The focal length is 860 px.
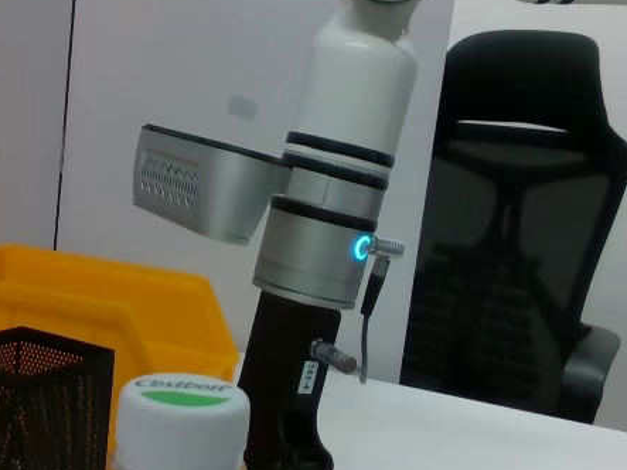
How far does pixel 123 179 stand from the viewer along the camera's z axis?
956 millimetres

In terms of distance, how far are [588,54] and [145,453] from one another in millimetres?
1671

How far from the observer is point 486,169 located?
1828mm

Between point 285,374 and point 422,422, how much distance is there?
0.349 metres

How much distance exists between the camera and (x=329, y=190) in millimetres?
436

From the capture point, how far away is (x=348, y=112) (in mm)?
440

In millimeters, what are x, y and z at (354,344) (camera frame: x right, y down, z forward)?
(44, 118, 926)

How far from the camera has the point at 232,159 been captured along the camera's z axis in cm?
41.1

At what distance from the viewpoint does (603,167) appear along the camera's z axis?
172.3 centimetres

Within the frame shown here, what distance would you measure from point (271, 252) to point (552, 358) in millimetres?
1372

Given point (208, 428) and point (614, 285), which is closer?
point (208, 428)

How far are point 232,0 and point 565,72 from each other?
3.282ft

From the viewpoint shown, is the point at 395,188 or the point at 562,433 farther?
the point at 395,188

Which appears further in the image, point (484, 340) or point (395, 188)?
point (484, 340)

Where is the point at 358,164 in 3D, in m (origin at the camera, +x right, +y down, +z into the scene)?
(0.023, -0.036, 0.439)

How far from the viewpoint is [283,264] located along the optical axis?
439 mm

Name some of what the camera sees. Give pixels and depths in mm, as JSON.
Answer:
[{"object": "black office chair", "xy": [518, 266], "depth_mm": 1773}]

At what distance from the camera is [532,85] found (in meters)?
1.761
